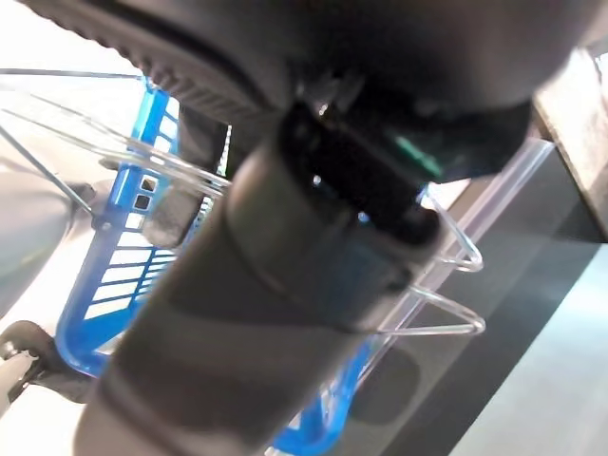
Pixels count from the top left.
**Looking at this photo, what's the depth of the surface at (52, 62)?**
Roughly 399 millimetres.

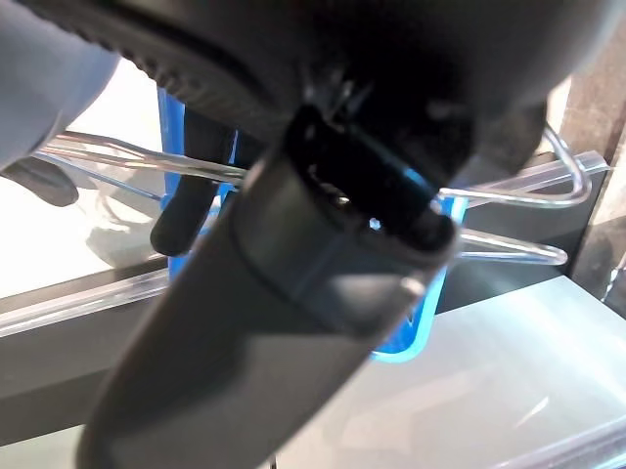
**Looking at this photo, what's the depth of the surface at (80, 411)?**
Roughly 606 millimetres.

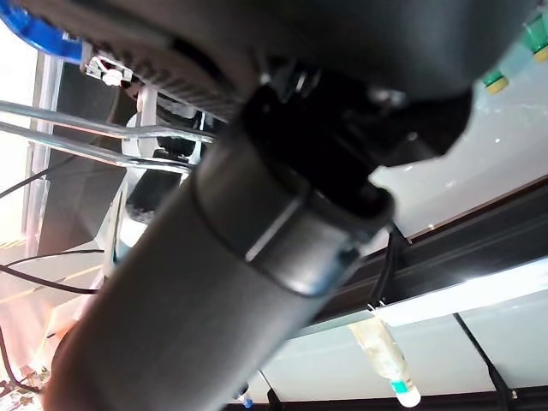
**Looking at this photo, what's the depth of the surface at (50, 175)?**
Roughly 887 millimetres.

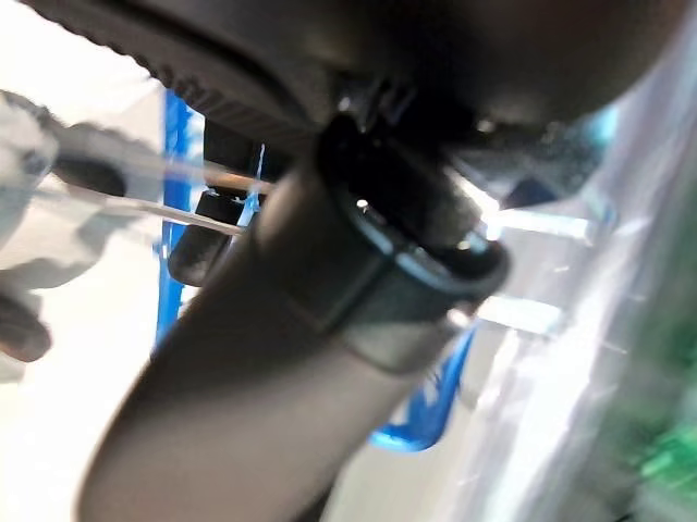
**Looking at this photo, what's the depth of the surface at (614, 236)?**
Roughly 163 millimetres.

